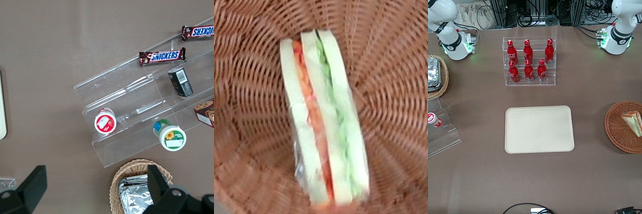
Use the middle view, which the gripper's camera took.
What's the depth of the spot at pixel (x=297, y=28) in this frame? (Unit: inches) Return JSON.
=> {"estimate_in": 15.1}
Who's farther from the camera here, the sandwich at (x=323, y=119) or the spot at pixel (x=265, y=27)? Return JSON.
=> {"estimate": "spot at pixel (x=265, y=27)"}
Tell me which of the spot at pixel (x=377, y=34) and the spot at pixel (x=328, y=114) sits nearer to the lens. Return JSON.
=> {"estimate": "spot at pixel (x=328, y=114)"}
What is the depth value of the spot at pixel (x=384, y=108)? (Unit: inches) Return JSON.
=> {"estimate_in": 15.8}
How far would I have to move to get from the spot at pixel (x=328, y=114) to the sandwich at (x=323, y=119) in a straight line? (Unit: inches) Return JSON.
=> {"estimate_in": 0.2}
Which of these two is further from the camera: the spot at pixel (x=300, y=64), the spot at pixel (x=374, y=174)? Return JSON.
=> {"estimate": "spot at pixel (x=374, y=174)"}
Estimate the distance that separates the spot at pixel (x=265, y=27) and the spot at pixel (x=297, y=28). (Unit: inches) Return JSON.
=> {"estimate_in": 1.2}
